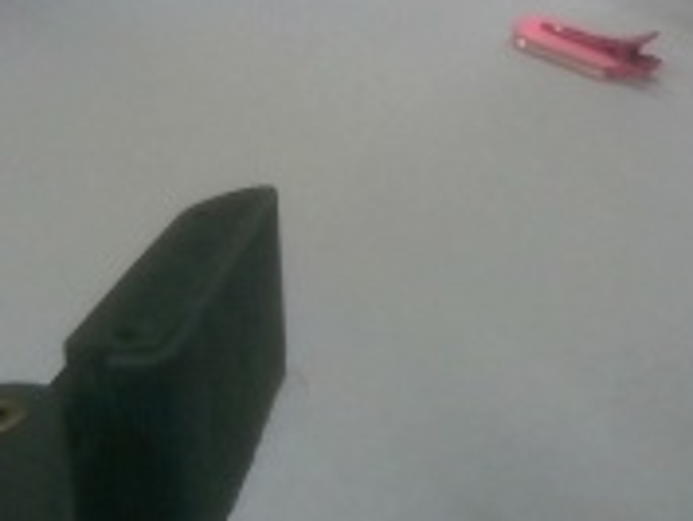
Between the clip @ (581,48) and the spot at (358,507), what's closest to the camera? Answer: The spot at (358,507)
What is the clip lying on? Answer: The clip is lying on a plain whitish-grey surface.
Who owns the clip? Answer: Can't tell from the photo.
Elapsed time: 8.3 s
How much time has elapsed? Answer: 8.3 s
Is the separation between the spot at (675,68) and the camera under 500 millimetres? Write 1 for yes and 0 for no. Answer: 1
Depth reading at the spot at (526,33) in millimetres? Answer: 266 millimetres
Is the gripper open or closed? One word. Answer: Unclear
